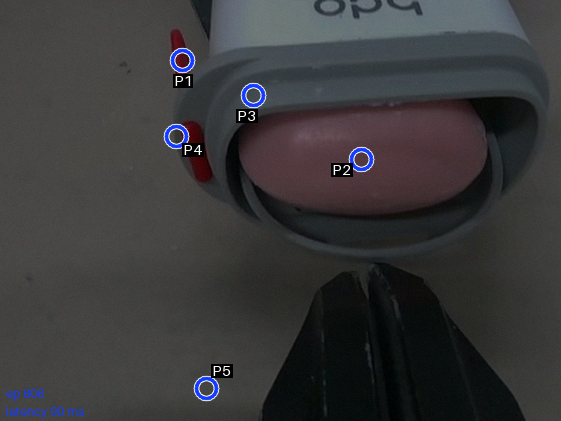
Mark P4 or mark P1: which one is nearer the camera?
mark P4
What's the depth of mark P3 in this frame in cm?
9.5 centimeters
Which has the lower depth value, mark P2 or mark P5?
mark P2
